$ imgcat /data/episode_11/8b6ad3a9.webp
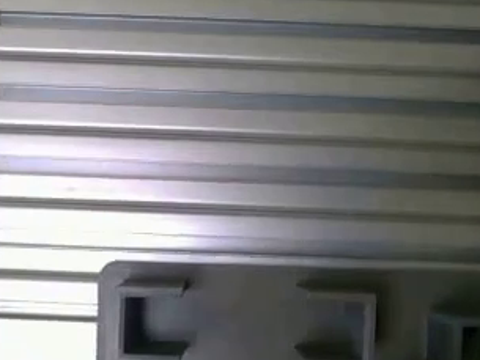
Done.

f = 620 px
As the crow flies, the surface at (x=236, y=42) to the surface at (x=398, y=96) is 9 cm.
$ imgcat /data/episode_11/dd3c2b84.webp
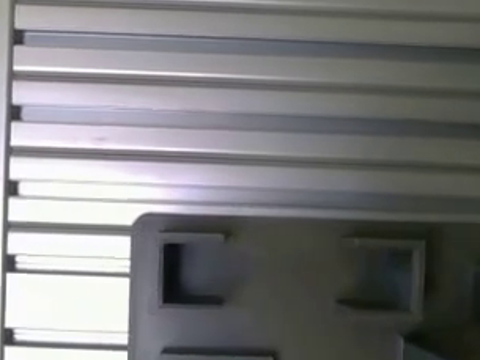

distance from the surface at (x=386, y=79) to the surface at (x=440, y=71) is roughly 3 cm
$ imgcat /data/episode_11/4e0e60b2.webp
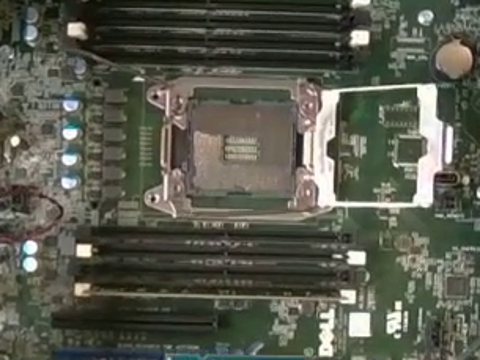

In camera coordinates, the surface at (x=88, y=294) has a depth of 32 cm.
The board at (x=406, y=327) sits 34 cm from the camera.
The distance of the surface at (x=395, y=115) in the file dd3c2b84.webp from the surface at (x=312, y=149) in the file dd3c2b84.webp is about 5 cm.
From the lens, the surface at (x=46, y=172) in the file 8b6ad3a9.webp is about 34 cm away.
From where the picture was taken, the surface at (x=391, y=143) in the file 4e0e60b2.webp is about 35 cm away.
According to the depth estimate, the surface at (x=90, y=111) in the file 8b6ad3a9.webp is 34 cm from the camera.
